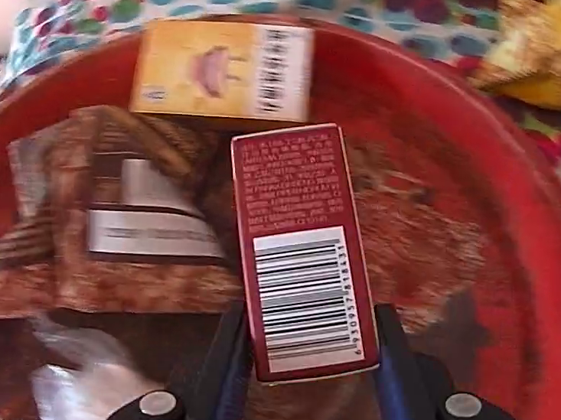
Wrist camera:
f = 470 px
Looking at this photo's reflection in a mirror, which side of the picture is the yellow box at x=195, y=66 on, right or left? Right.
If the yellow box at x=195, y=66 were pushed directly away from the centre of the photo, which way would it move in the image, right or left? Left.
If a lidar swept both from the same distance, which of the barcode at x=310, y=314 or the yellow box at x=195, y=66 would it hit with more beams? The yellow box.
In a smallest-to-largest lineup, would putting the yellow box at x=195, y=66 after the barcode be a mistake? No.
